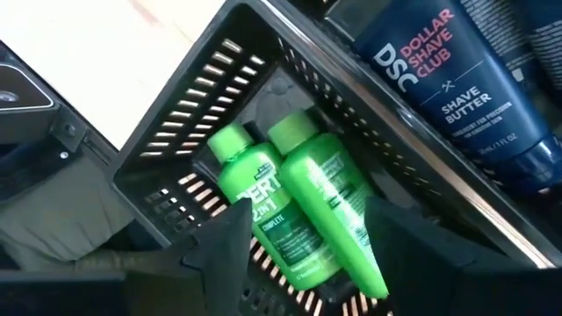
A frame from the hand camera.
Query: Which direction, up or down in its own view, must the hand go to point right at the green bottle seen at (301, 254)? Format: JSON
Result: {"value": "down"}
Query: Side offset from my fingertips to the green bottle seen at (301, 254) in cm? Format: JSON Count right as positive.
Result: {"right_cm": -0.3}
Query: In the direction the gripper is pointing, how far off is the green bottle seen at (301, 254) in cm? Format: JSON
Result: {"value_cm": 2.1}
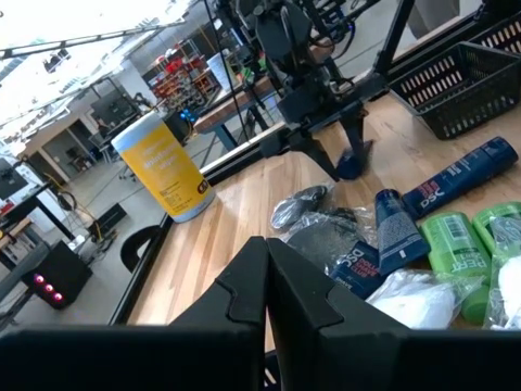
Query: Side offset from my fingertips to the dark blue tube seen at (492, 158) in cm? Format: JSON Use signs: + is right.
Result: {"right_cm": 22.5}
Query: In the direction the gripper is pointing, how far off is the dark blue tube seen at (492, 158) in cm? Format: JSON
Result: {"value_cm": 21.9}
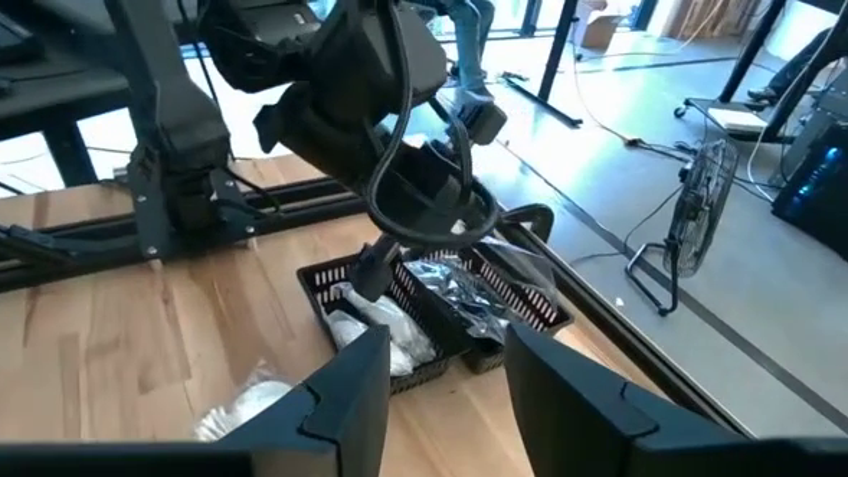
Query: Side offset from my fingertips to the white packet seen at (403, 362) in cm? Format: JSON Positive means right.
Result: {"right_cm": -1.8}
Query: In the direction the gripper is pointing, how far off is the white packet seen at (403, 362) in cm? Format: JSON
Result: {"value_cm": 24.4}
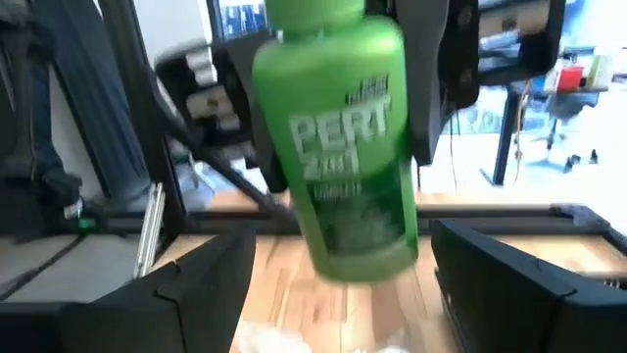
Query: Side offset from my fingertips to the green bottle seen at (329, 69) in cm? Format: JSON Use signs: + is right.
Result: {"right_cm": -0.8}
